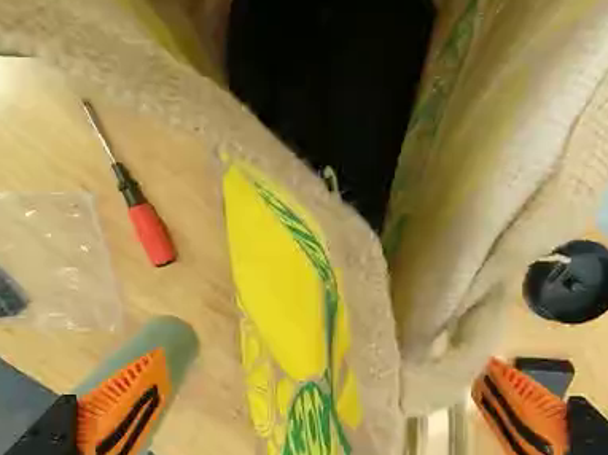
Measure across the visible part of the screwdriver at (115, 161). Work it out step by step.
True span ≈ 17.6 cm
Edge pixels: (85, 100), (167, 263)
Apparent span = sqrt((167 - 85)^2 + (263 - 100)^2) = 182 px
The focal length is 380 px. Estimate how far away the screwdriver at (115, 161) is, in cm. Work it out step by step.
Distance = focal length * true span / apparent span = 380 * 17.6 / 182 = 36.7 cm
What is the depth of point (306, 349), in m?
0.263
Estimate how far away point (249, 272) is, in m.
0.334
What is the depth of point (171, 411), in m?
0.515
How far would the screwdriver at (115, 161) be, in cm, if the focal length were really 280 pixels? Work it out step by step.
Distance = focal length * true span / apparent span = 280 * 17.6 / 182 = 27.1 cm
